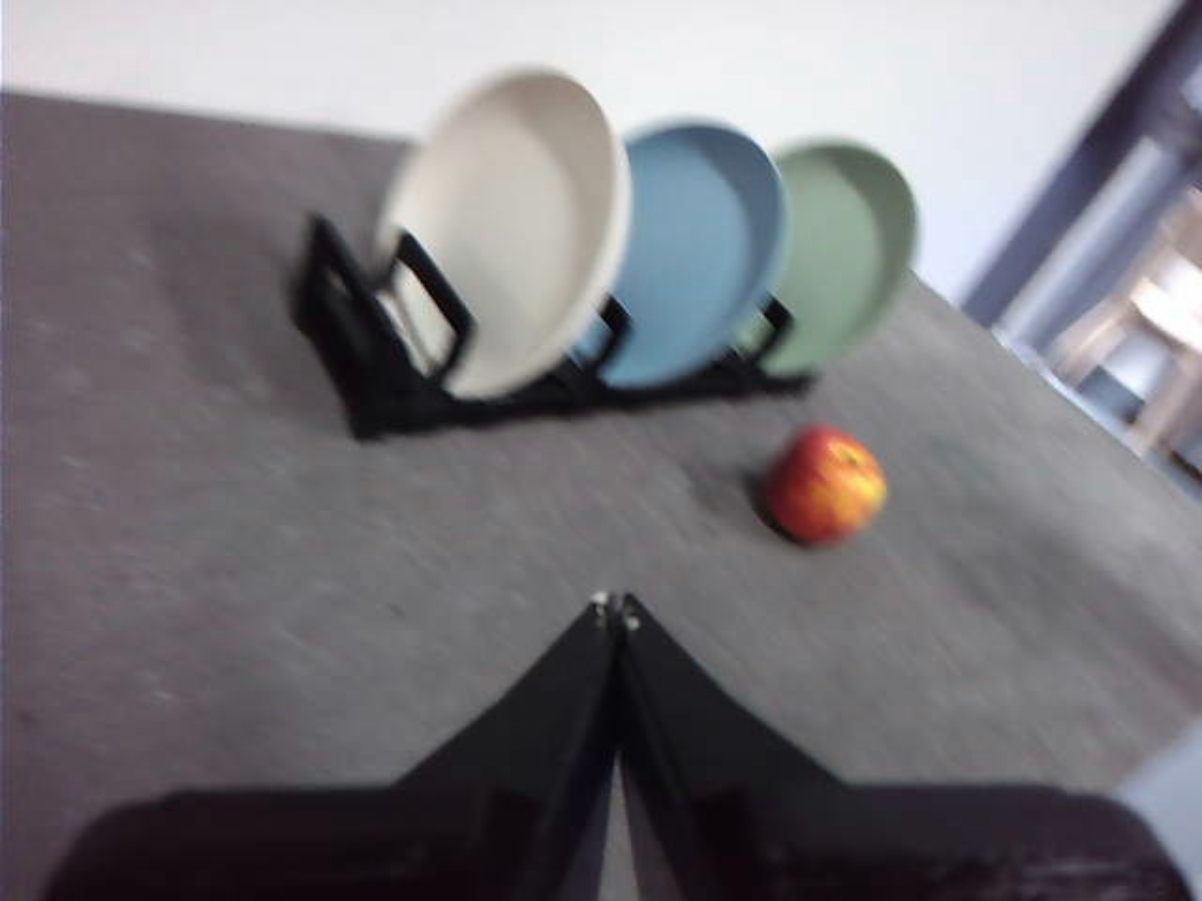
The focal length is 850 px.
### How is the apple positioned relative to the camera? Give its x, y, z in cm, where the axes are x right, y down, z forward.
(13.4, 2.2, 53.3)

